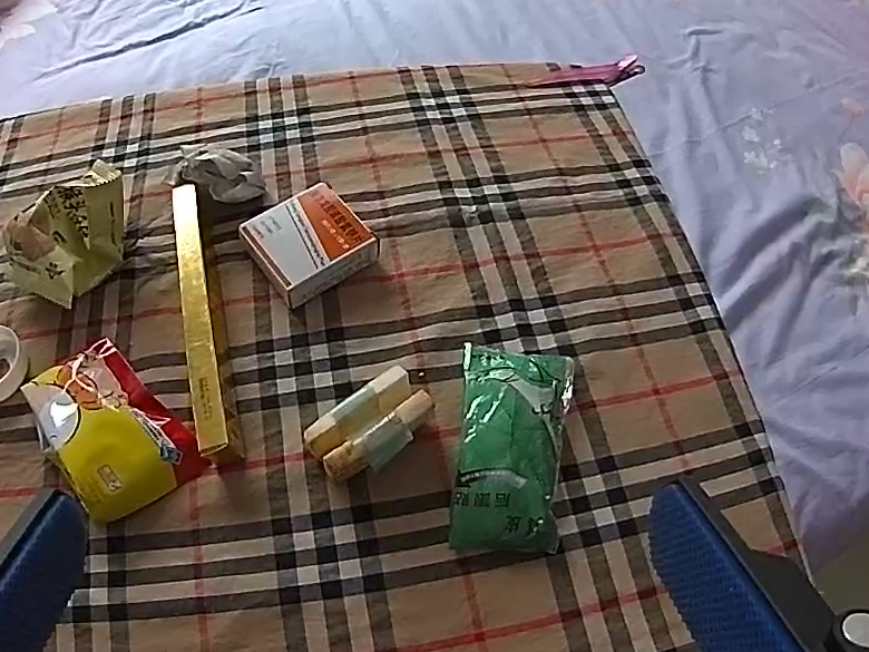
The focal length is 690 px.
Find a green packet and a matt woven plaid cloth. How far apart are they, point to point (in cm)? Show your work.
Green packet: pixel (518, 395), depth ≈ 27.7 cm
Matt woven plaid cloth: pixel (276, 605), depth ≈ 23.8 cm
Offset in the image plane ≈ 12.2 cm
Depth offset = 27.7 - 23.8 = 3.9 cm
Total distance = √(offset in the image plane² + depth offset²) = √(12.2² + 3.9²) = 12.8 cm
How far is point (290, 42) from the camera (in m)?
0.850
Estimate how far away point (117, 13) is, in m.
0.928
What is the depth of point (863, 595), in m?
0.852
